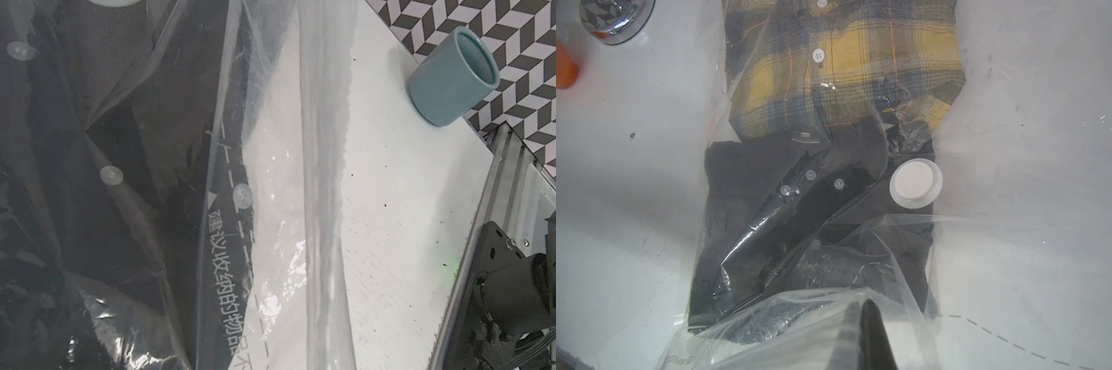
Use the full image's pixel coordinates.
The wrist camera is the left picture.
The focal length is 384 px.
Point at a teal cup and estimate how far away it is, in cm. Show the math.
Pixel: (450, 79)
Endpoints: (418, 111), (486, 48)
Size in pixels = √((486 - 418)² + (111 - 48)²) = 93 px
Real size ≈ 10.3 cm
Depth = focal length · real size / size in pixels = 384 · 10.3 / 93 = 42.5 cm
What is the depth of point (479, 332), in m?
0.35
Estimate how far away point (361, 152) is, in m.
0.38
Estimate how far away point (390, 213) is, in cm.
37.2
